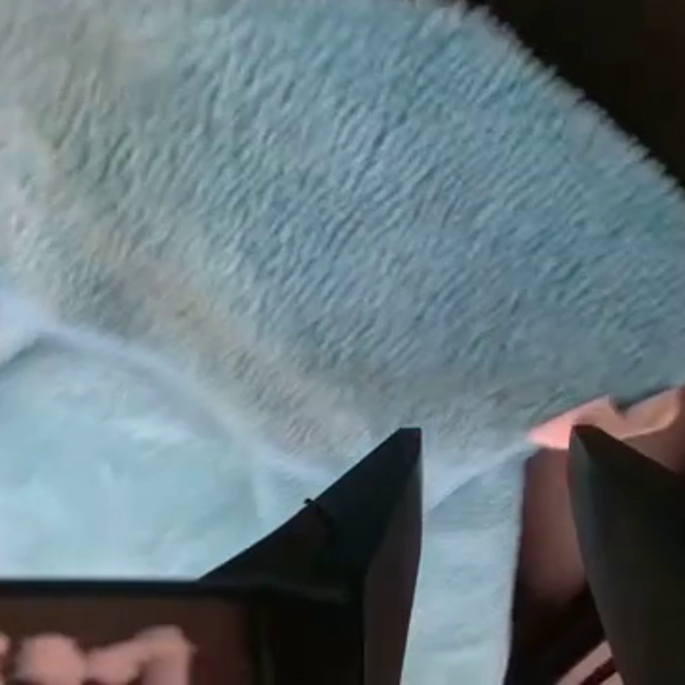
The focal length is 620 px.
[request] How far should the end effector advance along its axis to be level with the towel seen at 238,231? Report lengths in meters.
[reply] 0.017m
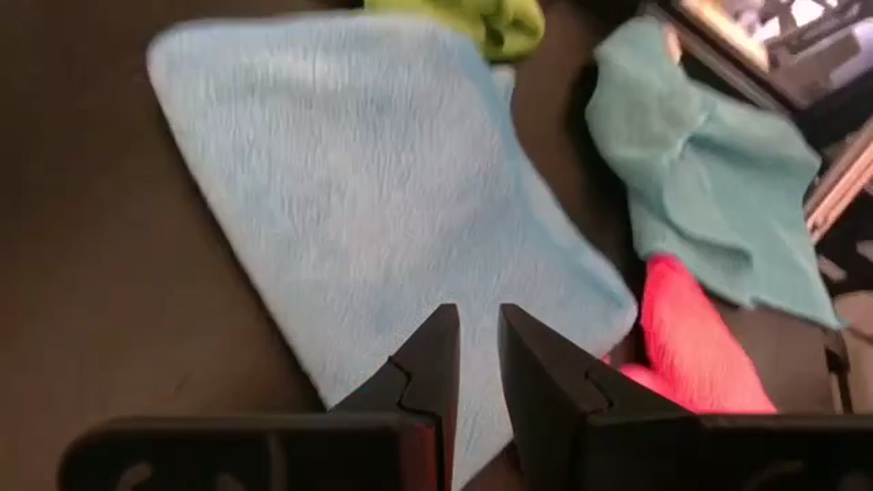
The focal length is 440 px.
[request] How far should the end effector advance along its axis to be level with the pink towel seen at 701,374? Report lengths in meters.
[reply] 0.086m
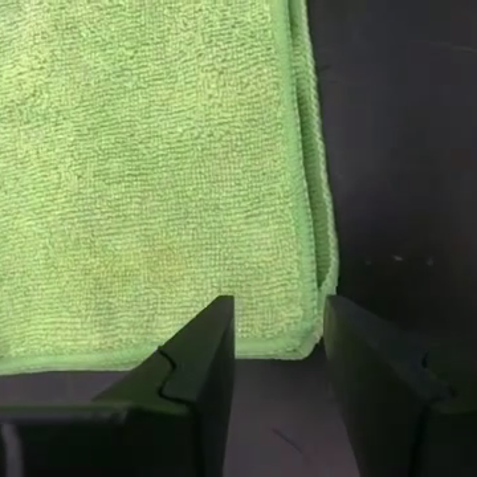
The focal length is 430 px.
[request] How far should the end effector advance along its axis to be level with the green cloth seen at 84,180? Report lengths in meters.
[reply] 0.067m
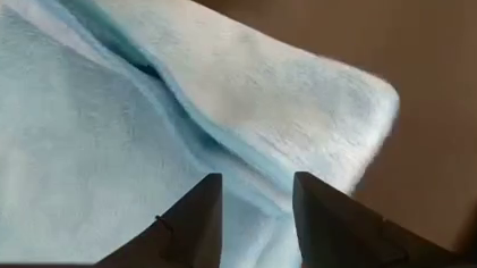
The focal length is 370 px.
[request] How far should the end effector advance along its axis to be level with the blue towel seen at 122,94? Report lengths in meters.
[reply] 0.091m
